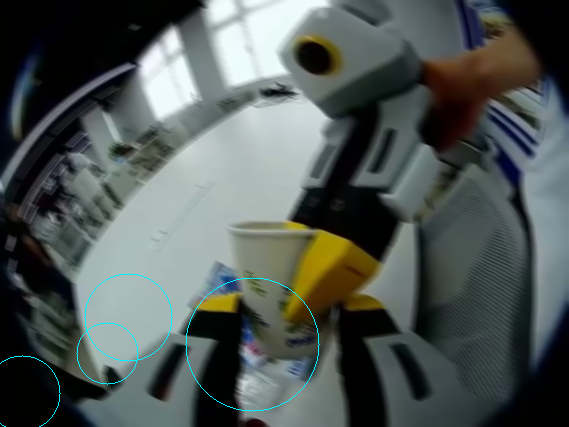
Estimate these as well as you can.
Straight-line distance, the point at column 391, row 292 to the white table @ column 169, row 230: fifty-three centimetres.
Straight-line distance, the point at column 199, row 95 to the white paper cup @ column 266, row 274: three hundred forty-one centimetres.
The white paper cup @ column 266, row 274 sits eight centimetres from the camera.
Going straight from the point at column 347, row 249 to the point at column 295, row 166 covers forty-seven centimetres.
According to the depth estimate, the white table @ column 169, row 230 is forty-four centimetres from the camera.
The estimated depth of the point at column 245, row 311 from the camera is ten centimetres.
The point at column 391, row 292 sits twenty-three centimetres from the camera.
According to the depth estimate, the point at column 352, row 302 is nine centimetres from the camera.
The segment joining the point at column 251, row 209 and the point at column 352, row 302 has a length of thirty-six centimetres.
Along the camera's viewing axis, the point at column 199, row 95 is two hundred forty-two centimetres out.
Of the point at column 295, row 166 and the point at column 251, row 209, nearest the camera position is the point at column 251, row 209.
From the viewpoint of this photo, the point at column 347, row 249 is six centimetres away.
